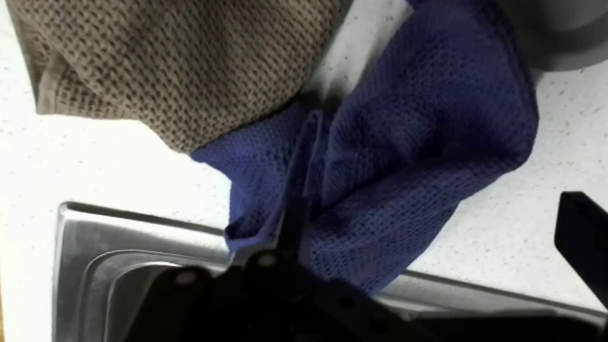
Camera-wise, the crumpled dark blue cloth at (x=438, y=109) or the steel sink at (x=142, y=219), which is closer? crumpled dark blue cloth
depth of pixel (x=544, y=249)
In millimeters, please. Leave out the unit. 361
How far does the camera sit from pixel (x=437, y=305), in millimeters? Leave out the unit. 399
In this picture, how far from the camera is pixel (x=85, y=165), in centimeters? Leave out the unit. 33.0
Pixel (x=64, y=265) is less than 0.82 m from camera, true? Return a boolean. true
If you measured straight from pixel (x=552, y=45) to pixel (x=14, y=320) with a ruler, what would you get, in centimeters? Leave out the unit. 47.2
